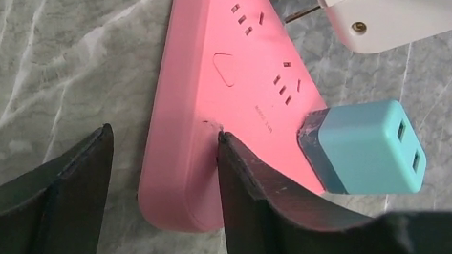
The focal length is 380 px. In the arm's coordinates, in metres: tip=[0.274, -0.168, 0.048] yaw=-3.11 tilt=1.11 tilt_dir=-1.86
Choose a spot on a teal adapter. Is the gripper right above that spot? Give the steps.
Teal adapter: pixel (362, 148)
Spot straight below the gripper: (164, 137)
Offset right in the image ≈ 0.085 m
Offset up in the image ≈ -0.004 m
Image right, in the arm's axes = (cos(yaw), sin(yaw)) = (cos(-3.11), sin(-3.11)) = (-1.000, -0.032)
Image up, in the arm's axes = (-sin(yaw), cos(yaw)) = (0.032, -1.000)
Move = offset right × image right + offset up × image up = 0.085 × (-1.000, -0.032) + (-0.004) × (0.032, -1.000) = (-0.085, 0.001) m
Target = tip + move = (0.274, -0.168) + (-0.085, 0.001) = (0.189, -0.167) m
Distance to move = √((-0.085)² + 0.001²) = 0.085 m
Lined up (within 0.02 m)? 0.085 ≥ 0.02, so no
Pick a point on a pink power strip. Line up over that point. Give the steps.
Pink power strip: pixel (234, 75)
Spot straight below the gripper: (164, 137)
Offset right in the image ≈ 0.033 m
Offset up in the image ≈ 0.028 m
Image right, in the arm's axes = (cos(yaw), sin(yaw)) = (cos(-3.11), sin(-3.11)) = (-1.000, -0.032)
Image up, in the arm's axes = (-sin(yaw), cos(yaw)) = (0.032, -1.000)
Move = offset right × image right + offset up × image up = 0.033 × (-1.000, -0.032) + 0.028 × (0.032, -1.000) = (-0.032, -0.029) m
Target = tip + move = (0.274, -0.168) + (-0.032, -0.029) = (0.242, -0.197) m
Distance to move = √((-0.032)² + (-0.029)²) = 0.043 m
Lined up before moving (within 0.02 m)? 0.043 ≥ 0.02, so no
